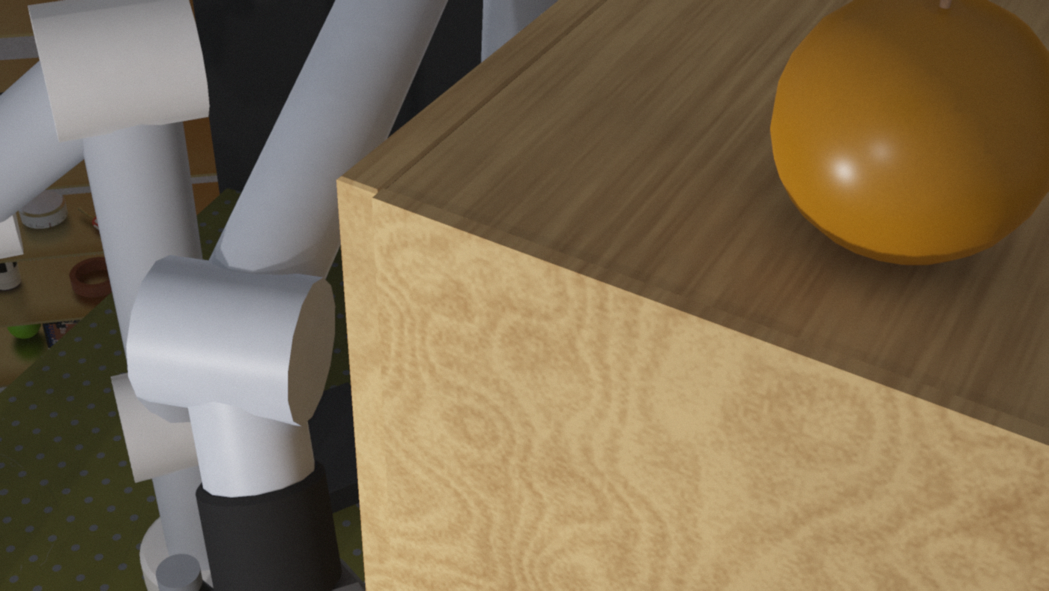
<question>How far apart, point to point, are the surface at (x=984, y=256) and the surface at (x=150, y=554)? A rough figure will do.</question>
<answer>86 cm</answer>
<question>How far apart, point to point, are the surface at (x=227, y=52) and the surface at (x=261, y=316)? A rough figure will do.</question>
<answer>86 cm</answer>
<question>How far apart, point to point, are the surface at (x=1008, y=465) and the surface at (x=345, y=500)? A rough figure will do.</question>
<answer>90 cm</answer>
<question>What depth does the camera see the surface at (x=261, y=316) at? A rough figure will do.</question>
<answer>61 cm</answer>
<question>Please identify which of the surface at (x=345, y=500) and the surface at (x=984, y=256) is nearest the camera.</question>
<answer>the surface at (x=984, y=256)</answer>
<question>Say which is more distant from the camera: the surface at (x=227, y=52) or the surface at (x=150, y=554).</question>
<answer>the surface at (x=227, y=52)</answer>
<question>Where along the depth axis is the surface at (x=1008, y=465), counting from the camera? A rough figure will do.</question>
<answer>30 cm</answer>
